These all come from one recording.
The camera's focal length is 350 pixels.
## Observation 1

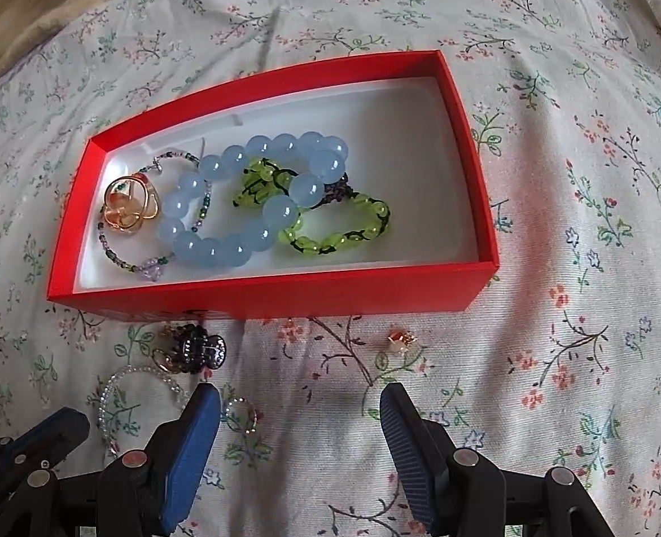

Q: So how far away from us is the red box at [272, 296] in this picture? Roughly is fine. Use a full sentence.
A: The range from the camera to the red box at [272, 296] is 11 cm.
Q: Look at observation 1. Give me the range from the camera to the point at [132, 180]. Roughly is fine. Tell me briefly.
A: The depth at the point at [132, 180] is 13 cm.
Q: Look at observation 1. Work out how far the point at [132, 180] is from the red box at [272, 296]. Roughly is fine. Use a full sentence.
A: A straight line from the point at [132, 180] to the red box at [272, 296] would be 8 cm long.
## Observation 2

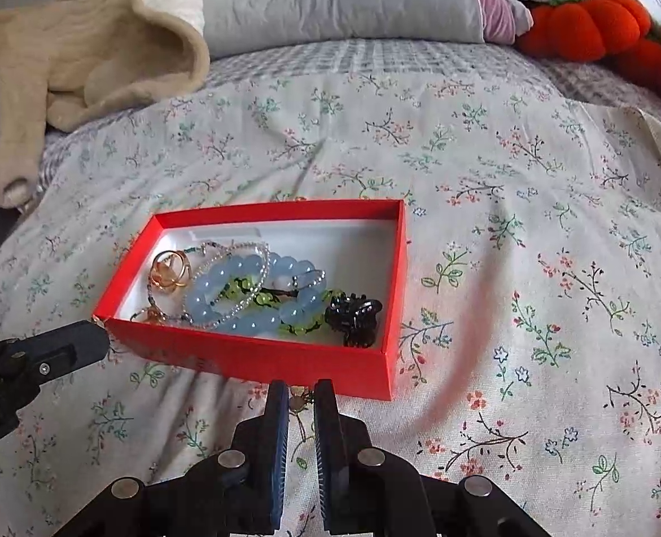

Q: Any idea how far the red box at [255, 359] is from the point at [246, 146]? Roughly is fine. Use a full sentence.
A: The segment joining the red box at [255, 359] and the point at [246, 146] has a length of 33 cm.
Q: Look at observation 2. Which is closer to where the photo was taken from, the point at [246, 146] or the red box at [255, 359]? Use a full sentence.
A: Weighing the point at [246, 146] against the red box at [255, 359] for camera distance, the nearer is the red box at [255, 359].
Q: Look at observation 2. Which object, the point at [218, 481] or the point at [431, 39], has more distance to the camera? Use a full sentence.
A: Of the point at [218, 481] and the point at [431, 39], the one with the larger depth is the point at [431, 39].
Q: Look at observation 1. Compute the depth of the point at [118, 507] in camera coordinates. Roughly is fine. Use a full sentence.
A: The distance between the lens and the point at [118, 507] is 5 cm.
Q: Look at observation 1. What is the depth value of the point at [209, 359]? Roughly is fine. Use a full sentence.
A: Looking through the camera, the point at [209, 359] is about 15 cm away.
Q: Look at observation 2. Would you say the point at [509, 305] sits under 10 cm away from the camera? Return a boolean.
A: False
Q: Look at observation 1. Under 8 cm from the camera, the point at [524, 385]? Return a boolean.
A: False
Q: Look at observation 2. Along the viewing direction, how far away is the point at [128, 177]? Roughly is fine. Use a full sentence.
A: Relative to the camera, the point at [128, 177] sits at a depth of 42 cm.
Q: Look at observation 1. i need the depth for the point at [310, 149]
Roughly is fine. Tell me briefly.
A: The depth of the point at [310, 149] is 12 cm.
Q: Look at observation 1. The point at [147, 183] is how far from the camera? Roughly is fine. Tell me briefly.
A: The depth of the point at [147, 183] is 13 cm.
